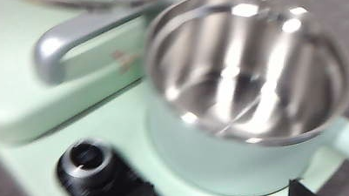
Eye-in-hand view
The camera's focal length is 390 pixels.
Along the gripper's pointing direction, the steamer at 244,92 lies ahead of the fingertips by 0.239 m.
The off-center distance of the steamer at 244,92 from the gripper centerline is 0.022 m to the right.
